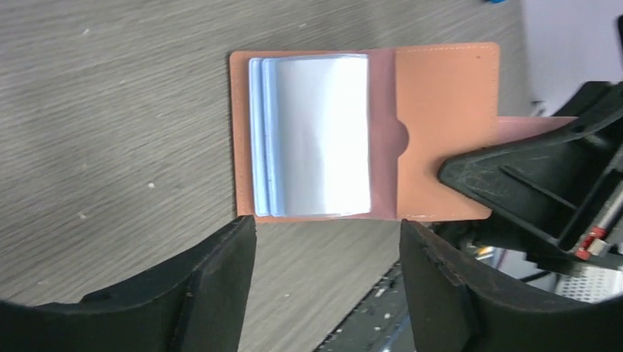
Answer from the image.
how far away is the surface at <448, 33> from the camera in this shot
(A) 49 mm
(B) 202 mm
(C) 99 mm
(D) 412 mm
D
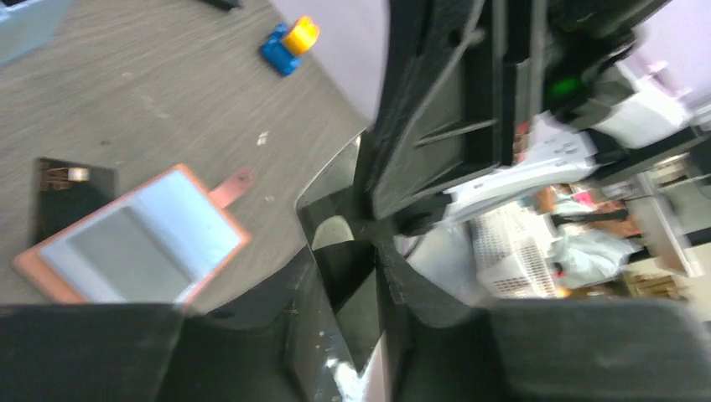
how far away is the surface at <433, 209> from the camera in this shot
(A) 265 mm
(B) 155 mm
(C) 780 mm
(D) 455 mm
D
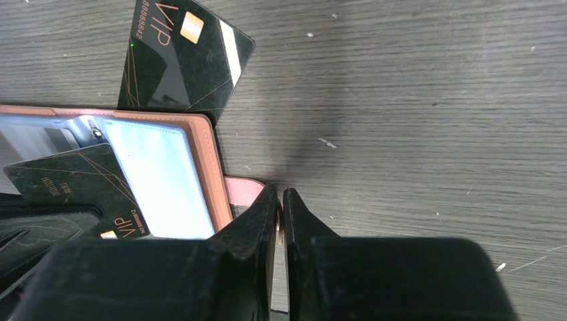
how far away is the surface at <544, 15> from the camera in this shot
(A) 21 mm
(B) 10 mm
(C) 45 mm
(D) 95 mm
D
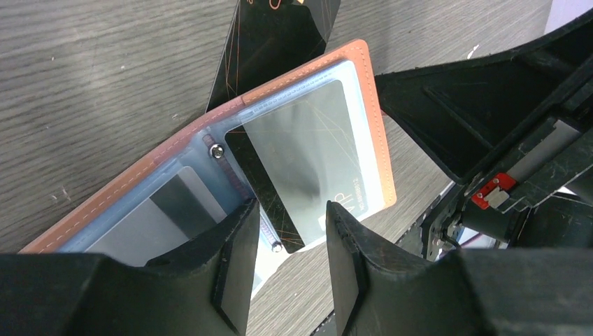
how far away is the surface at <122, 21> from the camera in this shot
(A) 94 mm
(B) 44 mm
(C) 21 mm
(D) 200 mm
A
